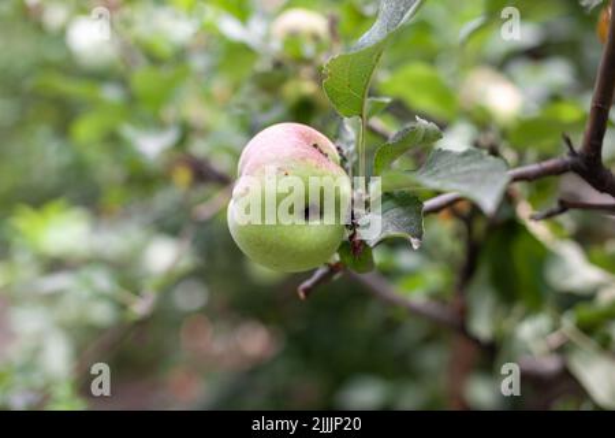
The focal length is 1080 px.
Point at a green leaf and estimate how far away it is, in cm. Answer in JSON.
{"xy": [457, 177], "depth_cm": 40.7}
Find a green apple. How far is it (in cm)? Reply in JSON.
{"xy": [290, 199], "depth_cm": 43.1}
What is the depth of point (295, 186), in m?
0.43
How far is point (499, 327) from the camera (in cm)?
69.0
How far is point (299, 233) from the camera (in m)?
0.43
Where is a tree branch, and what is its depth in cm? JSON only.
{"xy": [513, 175], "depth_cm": 46.9}
